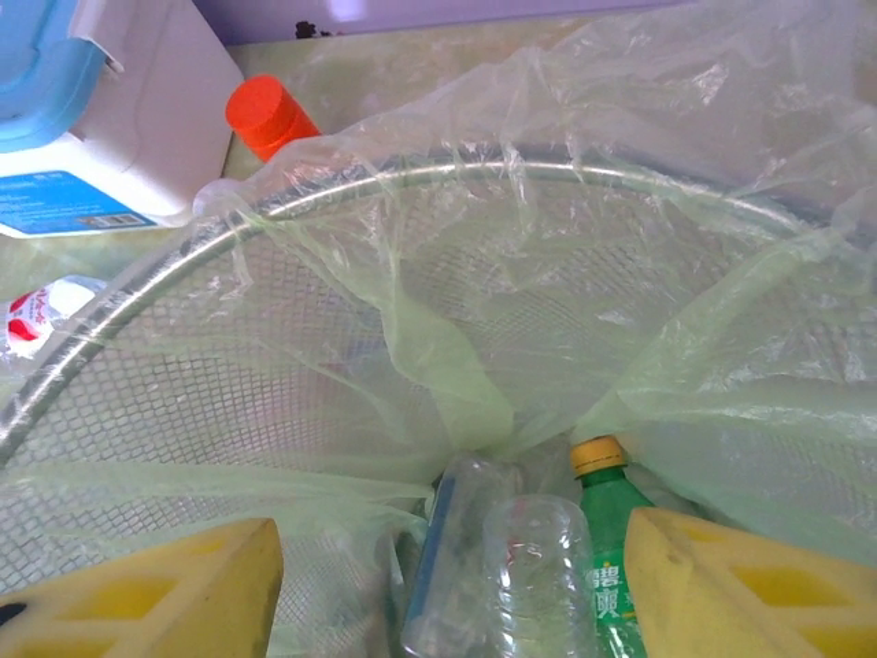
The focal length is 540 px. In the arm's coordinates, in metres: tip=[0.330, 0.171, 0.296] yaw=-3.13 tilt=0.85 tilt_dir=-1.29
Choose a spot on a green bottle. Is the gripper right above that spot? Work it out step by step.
Green bottle: at (610, 496)
Spot straight below the gripper: (568, 540)
Gap right in the picture ~ 0.022 m
Gap up in the picture ~ 0.023 m
Picture right, in the arm's axes = (cos(yaw), sin(yaw)) = (cos(-3.13), sin(-3.13)) = (-1.000, -0.012)
Picture up, in the arm's axes = (-sin(yaw), cos(yaw)) = (0.012, -1.000)
Move = gap right * picture right + gap up * picture up = 0.022 * (-1.000, -0.012) + 0.023 * (0.012, -1.000) = (-0.022, -0.023) m
Goal = tip + move = (0.330, 0.171) + (-0.022, -0.023) = (0.308, 0.148) m
Length of the move = sqrt((-0.022)**2 + (-0.023)**2) = 0.032 m
Lined up (within 0.02 m)? 0.032 >= 0.02, so no
